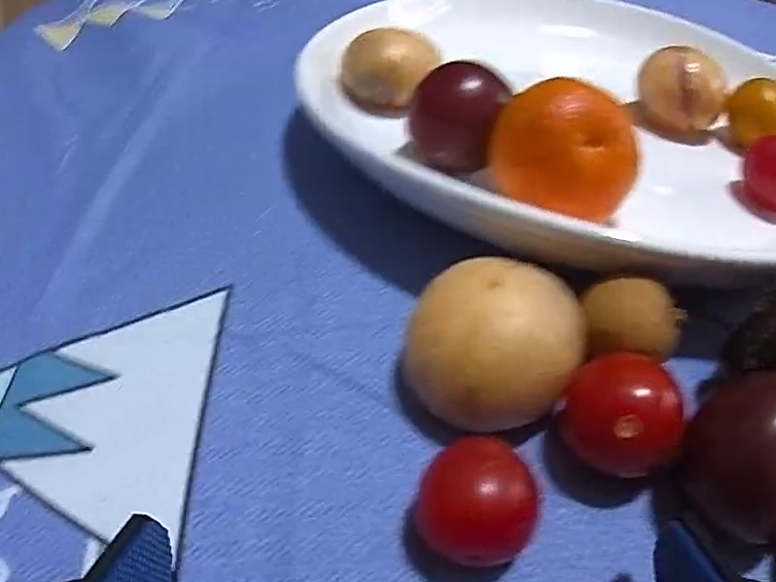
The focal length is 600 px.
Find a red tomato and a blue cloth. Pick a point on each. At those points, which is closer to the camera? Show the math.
Red tomato: pixel (476, 501), depth ≈ 11.3 cm
Blue cloth: pixel (30, 184), depth ≈ 22.4 cm
Comparison: 11.3 < 22.4
Closer: red tomato
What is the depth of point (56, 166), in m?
0.23
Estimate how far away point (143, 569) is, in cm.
9.9
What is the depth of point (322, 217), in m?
0.20
